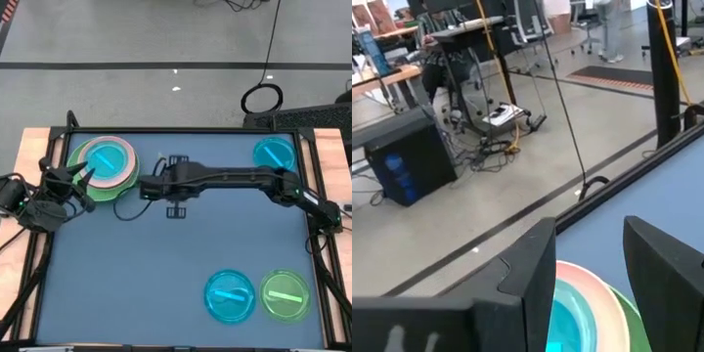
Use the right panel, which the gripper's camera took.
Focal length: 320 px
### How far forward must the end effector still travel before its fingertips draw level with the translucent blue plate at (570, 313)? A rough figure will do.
~16 centimeters.

